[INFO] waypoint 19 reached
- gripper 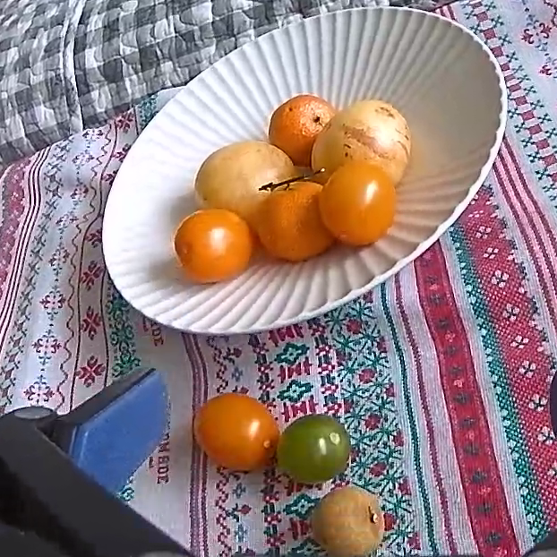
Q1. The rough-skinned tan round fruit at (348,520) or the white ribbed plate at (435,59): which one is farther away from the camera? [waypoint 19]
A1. The white ribbed plate

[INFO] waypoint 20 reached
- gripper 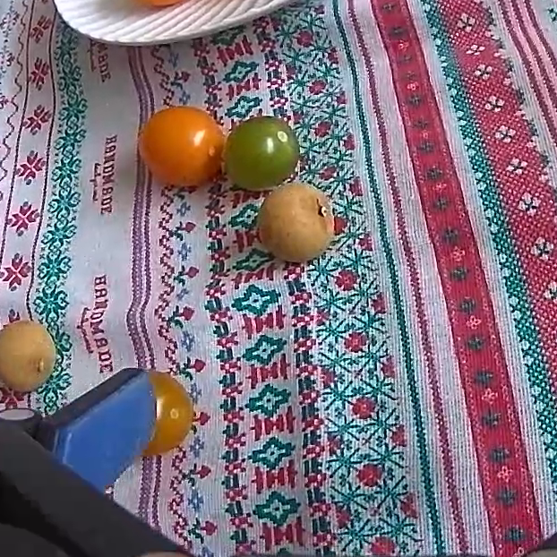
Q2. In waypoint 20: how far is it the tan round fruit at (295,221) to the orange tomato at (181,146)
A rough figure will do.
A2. 62 mm

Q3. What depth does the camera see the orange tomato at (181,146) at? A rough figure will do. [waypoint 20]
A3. 240 mm

